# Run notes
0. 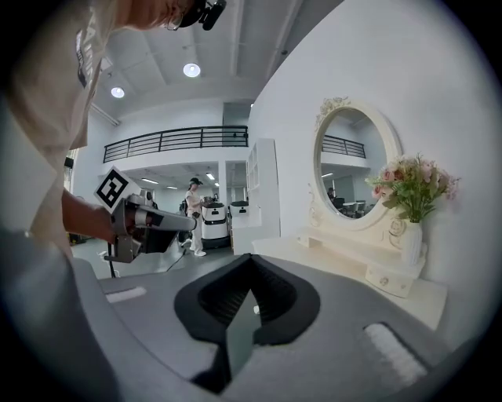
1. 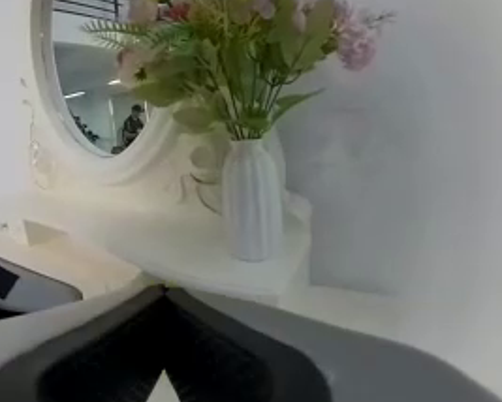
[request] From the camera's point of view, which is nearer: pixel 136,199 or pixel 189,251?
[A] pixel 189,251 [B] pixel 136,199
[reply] [A] pixel 189,251
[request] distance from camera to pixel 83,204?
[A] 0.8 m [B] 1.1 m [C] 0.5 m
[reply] [C] 0.5 m
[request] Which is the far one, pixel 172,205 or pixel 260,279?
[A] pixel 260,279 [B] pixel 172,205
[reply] [B] pixel 172,205
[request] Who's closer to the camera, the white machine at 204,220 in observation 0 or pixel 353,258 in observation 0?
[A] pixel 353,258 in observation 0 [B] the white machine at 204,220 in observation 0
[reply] [A] pixel 353,258 in observation 0
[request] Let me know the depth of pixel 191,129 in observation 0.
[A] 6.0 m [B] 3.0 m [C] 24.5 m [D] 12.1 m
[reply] [B] 3.0 m
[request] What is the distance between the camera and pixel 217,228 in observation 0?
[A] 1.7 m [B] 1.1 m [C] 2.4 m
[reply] [C] 2.4 m
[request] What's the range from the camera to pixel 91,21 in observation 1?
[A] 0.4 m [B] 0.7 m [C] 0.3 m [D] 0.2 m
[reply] [A] 0.4 m
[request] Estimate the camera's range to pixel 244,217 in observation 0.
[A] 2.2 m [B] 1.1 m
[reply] [A] 2.2 m
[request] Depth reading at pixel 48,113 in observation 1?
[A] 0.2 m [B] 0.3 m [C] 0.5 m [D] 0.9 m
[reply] [C] 0.5 m
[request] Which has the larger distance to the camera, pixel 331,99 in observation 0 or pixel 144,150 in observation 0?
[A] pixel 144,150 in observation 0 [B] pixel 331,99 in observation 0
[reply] [A] pixel 144,150 in observation 0
